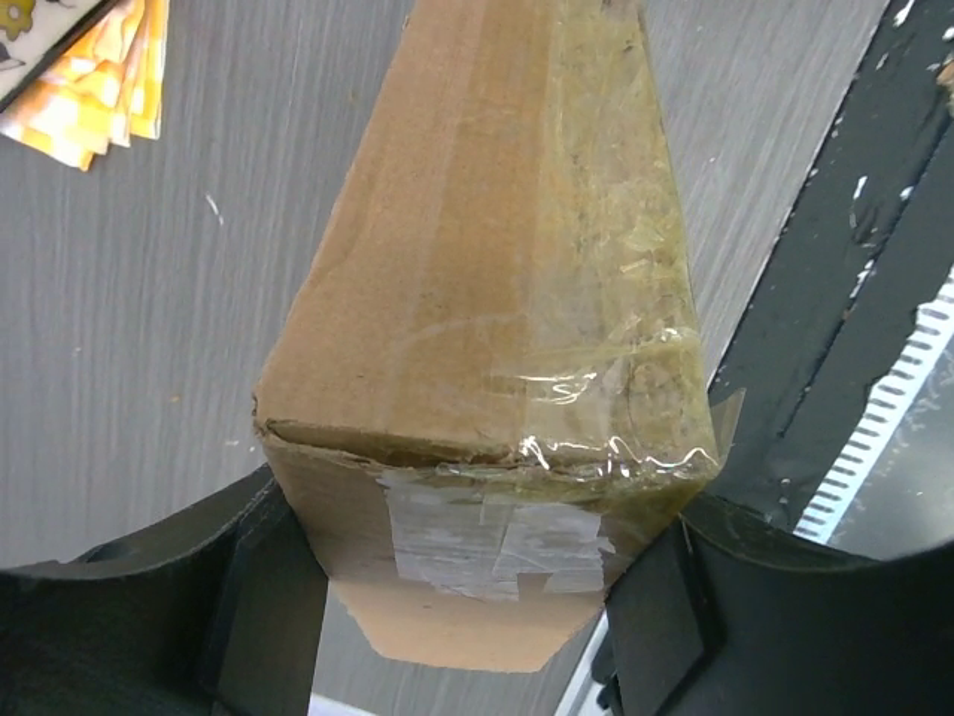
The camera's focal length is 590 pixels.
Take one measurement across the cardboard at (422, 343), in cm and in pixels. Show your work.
Physical span ≈ 6.1 cm
Edges: (266, 367), (690, 303)
Span in pixels = √((690 − 266)² + (367 − 303)²) = 429 px
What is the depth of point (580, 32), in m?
0.124
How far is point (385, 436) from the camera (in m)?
0.073
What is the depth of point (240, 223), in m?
0.418
